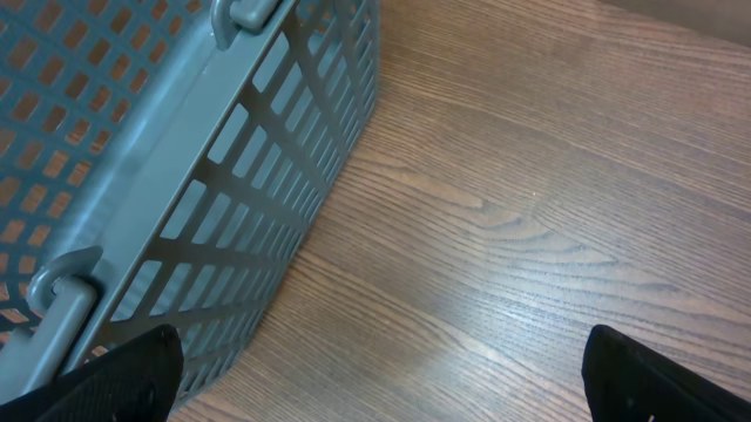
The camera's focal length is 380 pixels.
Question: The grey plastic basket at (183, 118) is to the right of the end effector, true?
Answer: no

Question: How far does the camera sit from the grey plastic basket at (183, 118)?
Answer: approx. 13.0 cm

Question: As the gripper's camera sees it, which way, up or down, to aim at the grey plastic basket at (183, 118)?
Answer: up

